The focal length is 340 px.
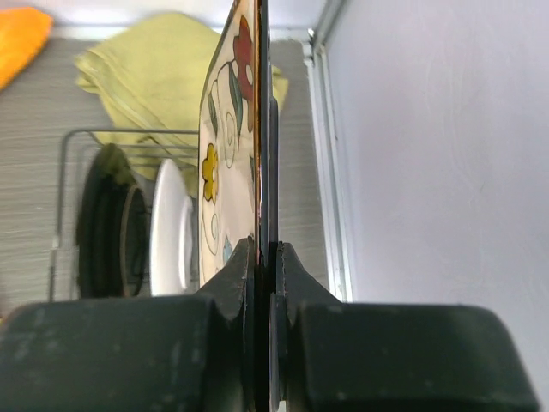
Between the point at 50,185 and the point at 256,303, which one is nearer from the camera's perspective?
the point at 256,303

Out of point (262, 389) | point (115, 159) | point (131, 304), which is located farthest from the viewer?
point (115, 159)

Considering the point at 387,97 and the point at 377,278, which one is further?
the point at 377,278

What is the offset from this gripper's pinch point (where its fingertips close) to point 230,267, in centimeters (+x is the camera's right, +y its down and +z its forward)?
(-1.2, 0.1, -4.3)

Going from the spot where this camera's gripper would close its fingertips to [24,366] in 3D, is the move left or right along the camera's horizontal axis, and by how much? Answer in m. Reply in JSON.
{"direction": "left", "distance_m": 0.020}

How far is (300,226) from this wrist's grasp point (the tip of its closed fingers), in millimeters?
393

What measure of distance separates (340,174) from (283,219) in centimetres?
14.2

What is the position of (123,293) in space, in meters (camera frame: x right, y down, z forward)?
(-0.153, 0.089, 0.335)

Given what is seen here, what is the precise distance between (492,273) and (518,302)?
29 mm

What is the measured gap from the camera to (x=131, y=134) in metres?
0.488

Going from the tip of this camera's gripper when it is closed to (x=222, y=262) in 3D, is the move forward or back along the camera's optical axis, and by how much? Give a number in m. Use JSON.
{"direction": "forward", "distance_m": 0.076}

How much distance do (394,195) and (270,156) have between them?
34.5 centimetres

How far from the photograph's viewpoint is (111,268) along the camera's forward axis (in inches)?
12.36

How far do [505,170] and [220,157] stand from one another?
0.214 metres

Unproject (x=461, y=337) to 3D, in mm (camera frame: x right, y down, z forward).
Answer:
(18, 12, 31)

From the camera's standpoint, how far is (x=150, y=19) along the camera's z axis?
0.529 metres

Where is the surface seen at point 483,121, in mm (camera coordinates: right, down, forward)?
(170, -69, 272)

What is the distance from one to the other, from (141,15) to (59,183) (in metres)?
0.296

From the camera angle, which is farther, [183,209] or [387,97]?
[387,97]

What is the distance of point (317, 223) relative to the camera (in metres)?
0.546

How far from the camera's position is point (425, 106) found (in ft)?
1.136

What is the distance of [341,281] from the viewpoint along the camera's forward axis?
0.567 metres

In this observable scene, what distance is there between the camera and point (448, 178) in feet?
1.049

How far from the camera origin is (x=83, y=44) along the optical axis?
530mm

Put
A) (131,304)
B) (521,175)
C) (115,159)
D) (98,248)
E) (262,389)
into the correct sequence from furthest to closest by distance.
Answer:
(115,159)
(98,248)
(521,175)
(262,389)
(131,304)

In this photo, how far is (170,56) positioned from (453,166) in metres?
0.428

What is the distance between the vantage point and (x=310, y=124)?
56.8cm
